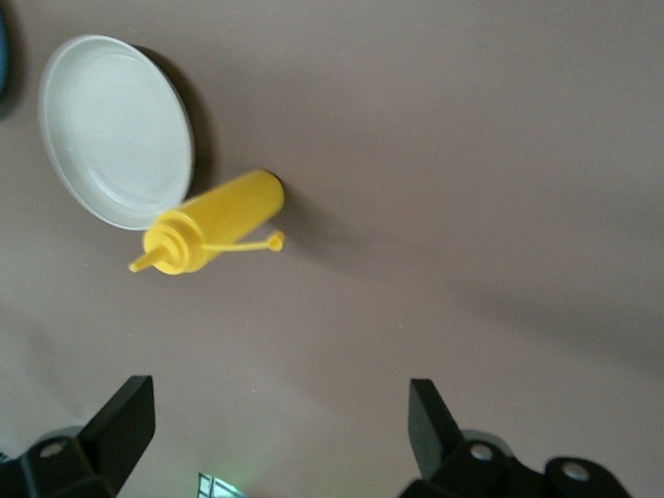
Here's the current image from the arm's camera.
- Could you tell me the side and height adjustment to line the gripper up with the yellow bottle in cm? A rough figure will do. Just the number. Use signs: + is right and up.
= [-7, 4]
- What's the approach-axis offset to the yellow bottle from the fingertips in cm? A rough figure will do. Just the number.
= 16
